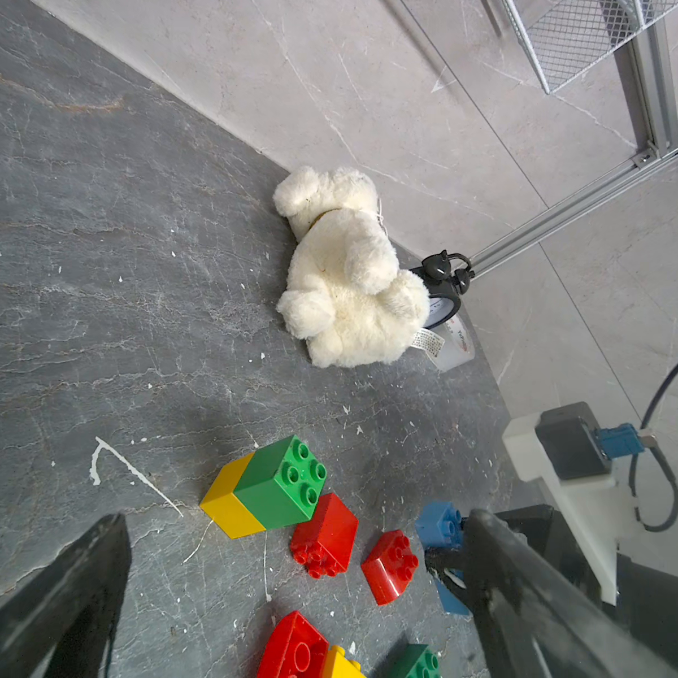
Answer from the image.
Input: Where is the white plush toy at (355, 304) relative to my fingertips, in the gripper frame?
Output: Measured from the fingertips in gripper coordinates, the white plush toy at (355, 304) lies 6.0 cm right, 6.8 cm down and 28.6 cm forward.
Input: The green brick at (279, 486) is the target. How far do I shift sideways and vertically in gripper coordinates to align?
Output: To line the gripper up with the green brick at (279, 486) in its own frame, it should move 0.9 cm left and 7.9 cm down.
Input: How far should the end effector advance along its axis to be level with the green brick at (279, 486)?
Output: Depth-wise, along the approach, the green brick at (279, 486) lies in front of the fingers by 8.4 cm.
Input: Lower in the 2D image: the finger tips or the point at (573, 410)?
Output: The finger tips are lower in the 2D image.
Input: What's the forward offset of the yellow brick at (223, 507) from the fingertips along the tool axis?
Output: Counting only the direction the gripper points, the yellow brick at (223, 507) is ahead of the jaw tips by 10.2 cm.
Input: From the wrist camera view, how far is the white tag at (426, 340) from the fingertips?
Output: The white tag at (426, 340) is located 33.3 cm from the end effector's fingertips.
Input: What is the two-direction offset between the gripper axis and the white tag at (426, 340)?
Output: To center the white tag at (426, 340) on the tool axis, the gripper moves 13.7 cm right and 10.6 cm down.
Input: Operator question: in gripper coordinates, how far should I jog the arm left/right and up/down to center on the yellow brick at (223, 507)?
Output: To line the gripper up with the yellow brick at (223, 507) in its own frame, it should move 4.5 cm left and 11.6 cm down.
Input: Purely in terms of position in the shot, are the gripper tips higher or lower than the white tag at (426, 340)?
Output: The gripper tips are lower in the shot.
